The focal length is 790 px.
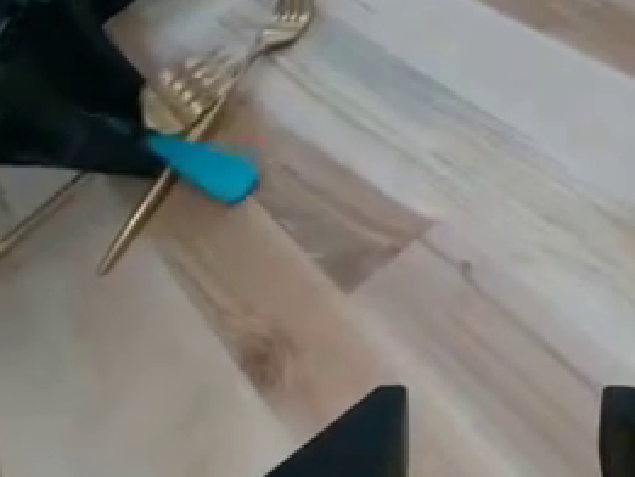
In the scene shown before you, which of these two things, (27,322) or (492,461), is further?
(27,322)

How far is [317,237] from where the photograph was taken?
29.7 cm

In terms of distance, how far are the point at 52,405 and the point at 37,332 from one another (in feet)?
0.134

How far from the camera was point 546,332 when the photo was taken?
22.8 centimetres

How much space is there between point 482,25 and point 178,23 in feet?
0.604

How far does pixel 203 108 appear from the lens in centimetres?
38.4

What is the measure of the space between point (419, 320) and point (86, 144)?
166 millimetres

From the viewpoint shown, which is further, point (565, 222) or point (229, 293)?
point (229, 293)

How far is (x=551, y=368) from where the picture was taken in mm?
220

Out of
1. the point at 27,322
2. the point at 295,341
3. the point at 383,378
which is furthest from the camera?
the point at 27,322

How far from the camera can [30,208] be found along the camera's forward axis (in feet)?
1.284

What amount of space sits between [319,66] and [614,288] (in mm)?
187

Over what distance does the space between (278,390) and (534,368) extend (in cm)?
8.4

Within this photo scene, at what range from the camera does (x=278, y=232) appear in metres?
0.307

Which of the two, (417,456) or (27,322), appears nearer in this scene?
(417,456)

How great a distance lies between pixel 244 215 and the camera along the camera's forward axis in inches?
12.68

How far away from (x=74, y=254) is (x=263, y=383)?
0.130m

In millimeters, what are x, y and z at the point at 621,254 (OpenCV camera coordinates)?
(94, 5, 234)

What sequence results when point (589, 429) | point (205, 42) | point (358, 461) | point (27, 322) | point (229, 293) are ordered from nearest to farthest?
1. point (358, 461)
2. point (589, 429)
3. point (229, 293)
4. point (27, 322)
5. point (205, 42)

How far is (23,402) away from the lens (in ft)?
1.012

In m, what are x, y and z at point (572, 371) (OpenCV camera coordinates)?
(0.073, 0.038, 0.217)

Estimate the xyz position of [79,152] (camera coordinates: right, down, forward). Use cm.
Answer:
(-9.6, -3.5, 34.4)

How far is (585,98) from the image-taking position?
0.283 meters
